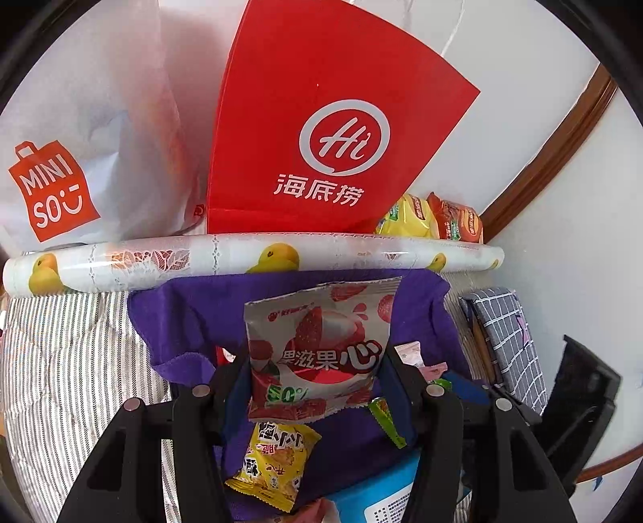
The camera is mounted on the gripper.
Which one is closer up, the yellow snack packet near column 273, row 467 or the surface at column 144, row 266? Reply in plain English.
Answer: It looks like the yellow snack packet near column 273, row 467 is nearer.
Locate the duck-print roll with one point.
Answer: column 241, row 258
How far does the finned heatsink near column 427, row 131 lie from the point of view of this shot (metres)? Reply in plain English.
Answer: I'd need a view that shows the finned heatsink, and this one doesn't.
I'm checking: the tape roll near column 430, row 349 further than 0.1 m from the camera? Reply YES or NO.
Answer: I don't see the tape roll anywhere in the frame.
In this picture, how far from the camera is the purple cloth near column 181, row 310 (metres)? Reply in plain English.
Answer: Roughly 0.192 m from the viewpoint.
